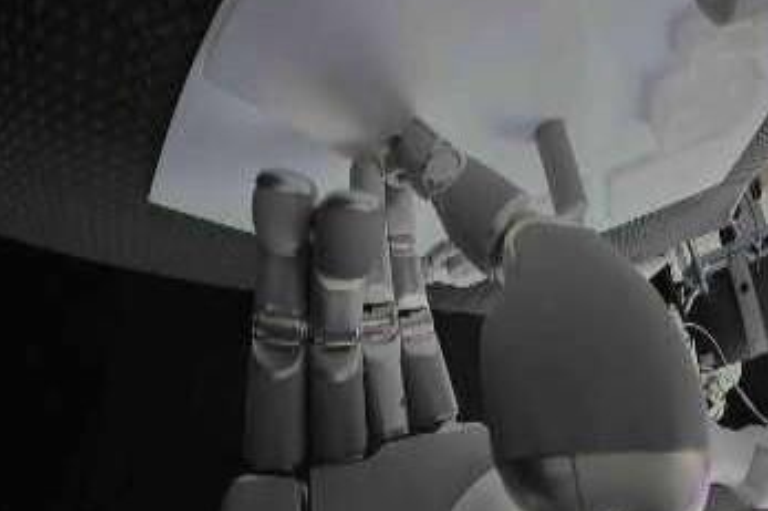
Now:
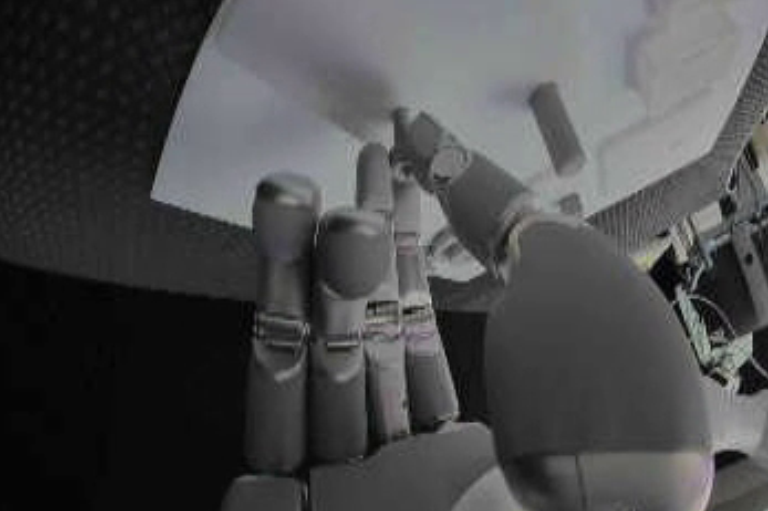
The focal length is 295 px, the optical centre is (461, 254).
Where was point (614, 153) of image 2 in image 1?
[618, 182]
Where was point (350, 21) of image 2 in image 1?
[346, 35]
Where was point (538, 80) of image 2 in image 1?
[544, 116]
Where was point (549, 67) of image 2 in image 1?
[559, 97]
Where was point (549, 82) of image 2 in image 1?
[556, 119]
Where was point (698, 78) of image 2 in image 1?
[712, 119]
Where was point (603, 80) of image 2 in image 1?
[614, 112]
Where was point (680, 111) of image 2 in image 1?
[691, 149]
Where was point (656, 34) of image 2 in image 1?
[674, 72]
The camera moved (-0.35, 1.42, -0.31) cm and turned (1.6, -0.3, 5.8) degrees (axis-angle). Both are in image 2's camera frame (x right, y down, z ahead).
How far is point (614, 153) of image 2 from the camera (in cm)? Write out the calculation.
In image 1: (618, 182)
Lens distortion: too large to triangulate
Depth ≈ 22.9 cm
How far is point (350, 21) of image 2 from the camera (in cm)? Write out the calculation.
In image 1: (346, 35)
Lens distortion: too large to triangulate
Depth ≈ 8.2 cm
